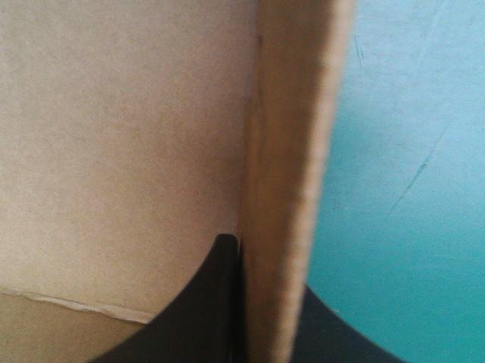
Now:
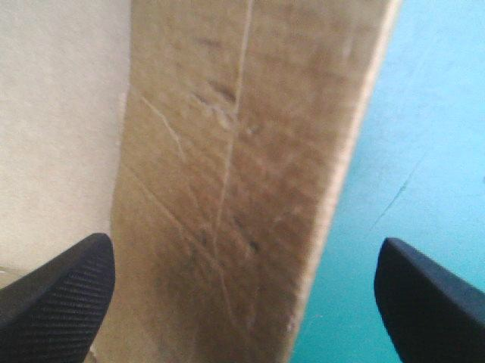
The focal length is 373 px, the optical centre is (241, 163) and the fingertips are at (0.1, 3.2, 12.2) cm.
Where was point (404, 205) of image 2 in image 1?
[426, 184]
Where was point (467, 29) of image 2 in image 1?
out of view
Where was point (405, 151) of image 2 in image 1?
[424, 124]
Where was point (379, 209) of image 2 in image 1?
[397, 190]
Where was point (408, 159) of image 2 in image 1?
[428, 134]
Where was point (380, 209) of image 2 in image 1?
[399, 190]
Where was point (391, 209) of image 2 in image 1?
[411, 189]
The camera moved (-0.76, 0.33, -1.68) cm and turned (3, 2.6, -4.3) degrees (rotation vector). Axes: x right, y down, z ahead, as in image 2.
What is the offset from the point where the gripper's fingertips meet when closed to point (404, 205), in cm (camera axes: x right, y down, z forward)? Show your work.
In image 1: (426, 184)
Lens distortion: small, but the parallax is too slight for a reliable depth
Estimated depth ≈ 17.9 cm
Right of the camera = (x - centre x) · depth / focal length = (404 - 241) · 17.9 / 373 = 7.8 cm
Down from the camera = (y - centre y) · depth / focal length = (205 - 163) · 17.9 / 373 = 2.0 cm
From the fingertips = (right, down, depth) - fingertips = (7.8, 2.0, 17.9) - (0.1, 3.2, 12.2) = (7.7, -1.2, 5.7) cm
Would the fingertips close on that exact spot? no
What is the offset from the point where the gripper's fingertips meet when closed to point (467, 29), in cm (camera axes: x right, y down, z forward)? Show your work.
In image 1: out of view, so can't triangulate
Estimated depth ≈ 15.1 cm
Right of the camera ≈ 9.0 cm
Down from the camera ≈ -5.4 cm
From the fingertips = (right, down, depth) - fingertips = (9.0, -5.4, 15.1) - (0.1, 3.2, 12.2) = (8.9, -8.6, 2.9) cm
Would the fingertips close on that exact spot? no
